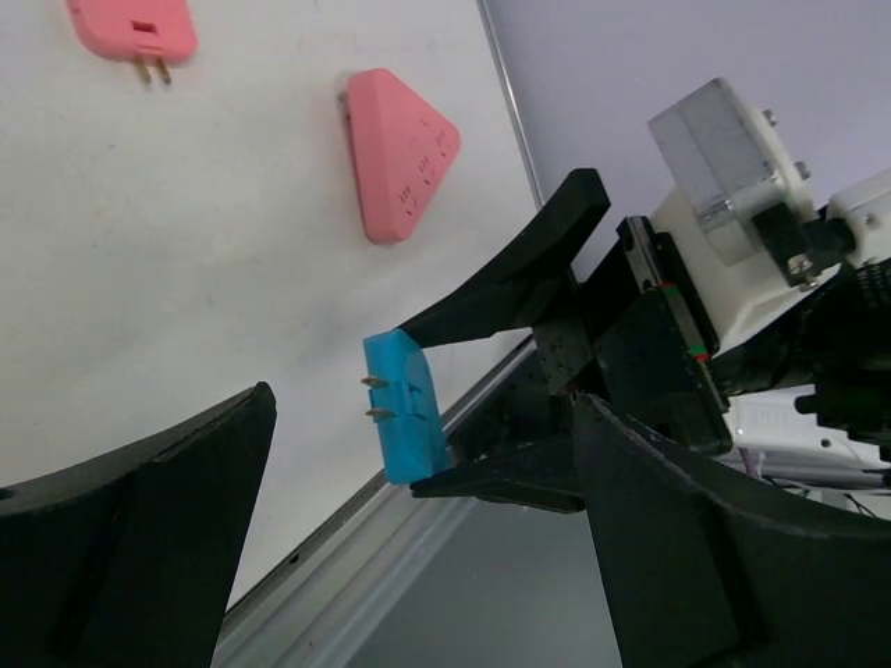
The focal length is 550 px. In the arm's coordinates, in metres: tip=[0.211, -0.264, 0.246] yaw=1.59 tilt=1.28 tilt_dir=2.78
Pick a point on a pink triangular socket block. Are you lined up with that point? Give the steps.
Pink triangular socket block: at (407, 145)
Going straight down, the gripper lands at: (96, 424)
Offset right in the picture ~ 0.182 m
Offset up in the picture ~ 0.236 m
Picture right, in the arm's axes = (cos(yaw), sin(yaw)) = (cos(1.59), sin(1.59)) = (-0.019, 1.000)
Picture up, in the arm's axes = (-sin(yaw), cos(yaw)) = (-1.000, -0.019)
Move = offset right * picture right + offset up * picture up = 0.182 * (-0.019, 1.000) + 0.236 * (-1.000, -0.019) = (-0.239, 0.178) m
New position = tip + move = (0.211, -0.264) + (-0.239, 0.178) = (-0.028, -0.086) m
Distance to move = sqrt((-0.239)**2 + 0.178**2) = 0.298 m
Lined up (within 0.02 m)? 0.298 >= 0.02, so no
